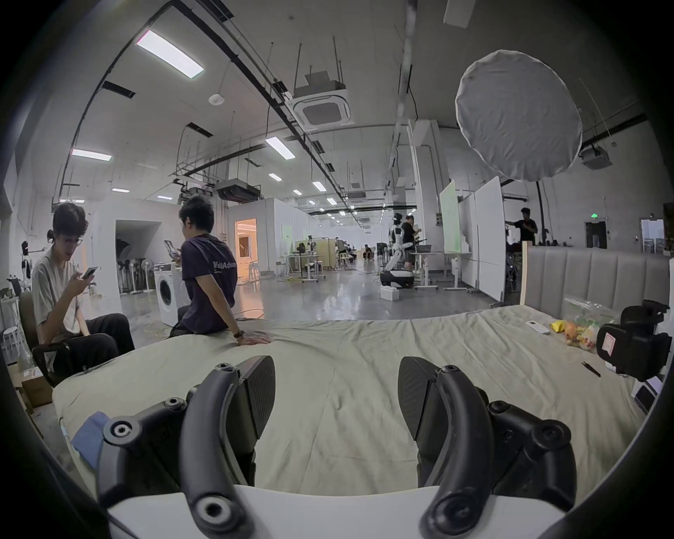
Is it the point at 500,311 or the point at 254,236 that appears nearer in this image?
the point at 500,311

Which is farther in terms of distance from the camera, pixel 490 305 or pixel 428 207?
pixel 428 207

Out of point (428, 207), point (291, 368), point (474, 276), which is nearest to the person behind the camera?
point (291, 368)

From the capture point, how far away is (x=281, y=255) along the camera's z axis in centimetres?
712.1

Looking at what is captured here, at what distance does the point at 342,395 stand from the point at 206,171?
8.213m

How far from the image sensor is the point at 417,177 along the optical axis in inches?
216.38

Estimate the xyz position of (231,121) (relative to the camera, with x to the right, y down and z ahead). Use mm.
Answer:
(-2998, -4215, 4085)

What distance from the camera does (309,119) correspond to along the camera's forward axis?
9.469 ft

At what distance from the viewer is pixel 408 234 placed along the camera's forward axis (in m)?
3.951

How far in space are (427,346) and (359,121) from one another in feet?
21.541

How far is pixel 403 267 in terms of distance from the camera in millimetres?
4267

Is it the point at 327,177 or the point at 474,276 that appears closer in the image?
the point at 474,276

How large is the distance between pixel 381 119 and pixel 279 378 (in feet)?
21.971

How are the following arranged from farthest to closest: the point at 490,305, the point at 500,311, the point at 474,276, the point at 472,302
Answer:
the point at 474,276 → the point at 472,302 → the point at 490,305 → the point at 500,311

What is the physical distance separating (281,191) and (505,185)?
963.0cm

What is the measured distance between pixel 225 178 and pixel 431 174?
714.7cm

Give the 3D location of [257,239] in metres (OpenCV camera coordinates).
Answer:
(-2.967, -1.146, 7.003)

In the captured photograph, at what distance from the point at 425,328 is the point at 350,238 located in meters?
6.759

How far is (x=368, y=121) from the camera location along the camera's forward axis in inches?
196.91

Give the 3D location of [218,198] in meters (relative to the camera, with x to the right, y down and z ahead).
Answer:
(-4.599, -2.785, 6.551)

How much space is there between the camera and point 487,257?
2.562m

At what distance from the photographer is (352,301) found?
11.142ft

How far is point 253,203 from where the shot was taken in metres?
6.973
